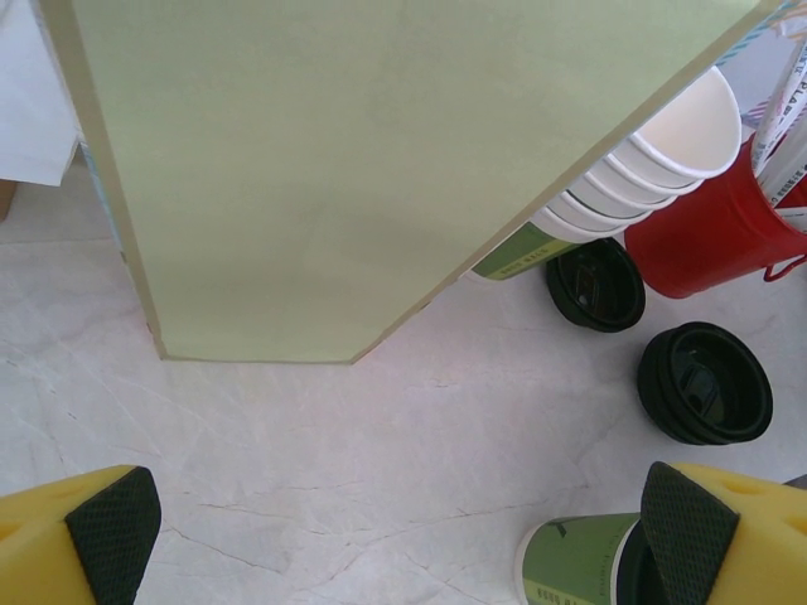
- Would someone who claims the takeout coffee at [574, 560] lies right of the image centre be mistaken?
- no
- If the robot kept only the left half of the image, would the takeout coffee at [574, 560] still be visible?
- no
